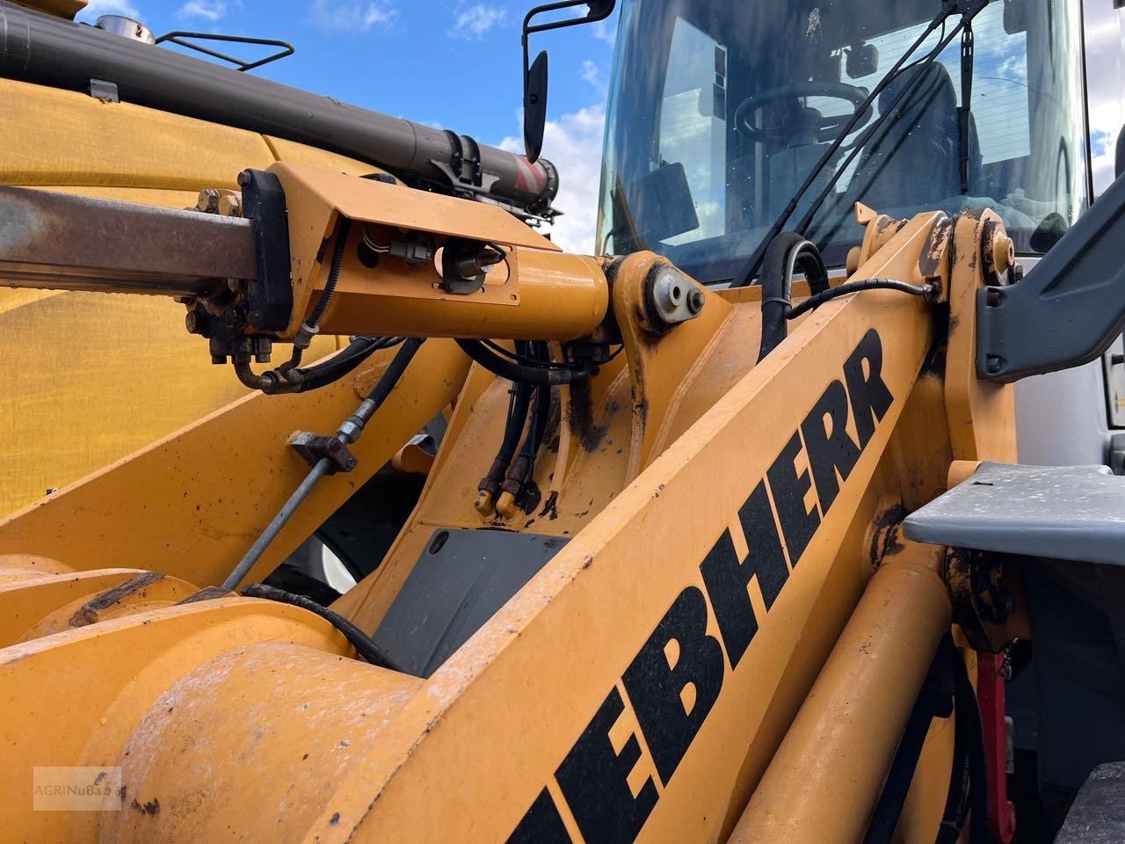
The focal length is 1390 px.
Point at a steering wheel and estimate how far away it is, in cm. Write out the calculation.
Position in the image: (796, 92)
Edges: (735, 113), (867, 98)
Apparent size = √((867 − 735)² + (113 − 98)²) = 133 px
Physical size ≈ 41.9 cm
Depth = focal length × physical size ÷ apparent size = 1390 × 41.9 ÷ 133 = 437.9 cm
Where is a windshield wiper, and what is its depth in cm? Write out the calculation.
Position in the image: (967, 99)
Edges: (962, 192), (980, 3)
Apparent size = √((980 − 962)² + (192 − 3)²) = 190 px
Physical size ≈ 56.9 cm
Depth = focal length × physical size ÷ apparent size = 1390 × 56.9 ÷ 190 = 416.3 cm
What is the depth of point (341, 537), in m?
5.36
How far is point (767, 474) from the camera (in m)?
2.86
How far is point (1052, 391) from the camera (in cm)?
410.5
